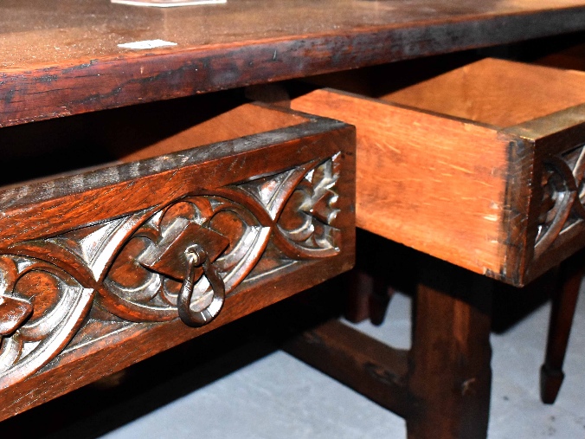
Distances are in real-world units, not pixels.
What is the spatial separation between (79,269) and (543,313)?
6.17 ft

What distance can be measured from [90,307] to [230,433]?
1.11 metres

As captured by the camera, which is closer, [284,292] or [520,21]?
[284,292]

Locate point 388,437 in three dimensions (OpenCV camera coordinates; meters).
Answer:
(0.21, 0.47, 1.72)

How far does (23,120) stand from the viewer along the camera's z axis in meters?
0.65

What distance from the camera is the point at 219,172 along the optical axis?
728 mm

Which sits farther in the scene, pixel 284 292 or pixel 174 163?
pixel 284 292

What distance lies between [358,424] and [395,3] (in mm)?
926

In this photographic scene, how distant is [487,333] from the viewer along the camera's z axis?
138 cm

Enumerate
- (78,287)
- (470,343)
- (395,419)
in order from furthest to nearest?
(395,419) > (470,343) > (78,287)

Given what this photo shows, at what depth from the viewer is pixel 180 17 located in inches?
42.2

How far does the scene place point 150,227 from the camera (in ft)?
2.29

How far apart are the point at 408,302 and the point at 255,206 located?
167 centimetres

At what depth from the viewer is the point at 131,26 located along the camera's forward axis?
957mm

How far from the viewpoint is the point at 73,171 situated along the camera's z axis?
1244 millimetres

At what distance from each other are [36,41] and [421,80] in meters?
0.82

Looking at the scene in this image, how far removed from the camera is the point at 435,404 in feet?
4.65

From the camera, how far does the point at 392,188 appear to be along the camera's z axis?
0.95m

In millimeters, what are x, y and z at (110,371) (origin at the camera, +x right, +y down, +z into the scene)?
(-168, 140, 715)

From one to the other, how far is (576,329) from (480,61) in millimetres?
1167

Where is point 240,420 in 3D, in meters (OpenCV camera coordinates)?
(-0.12, 0.45, 1.77)

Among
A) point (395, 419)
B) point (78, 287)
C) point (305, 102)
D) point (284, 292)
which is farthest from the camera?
point (395, 419)

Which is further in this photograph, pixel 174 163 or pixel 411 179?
pixel 411 179
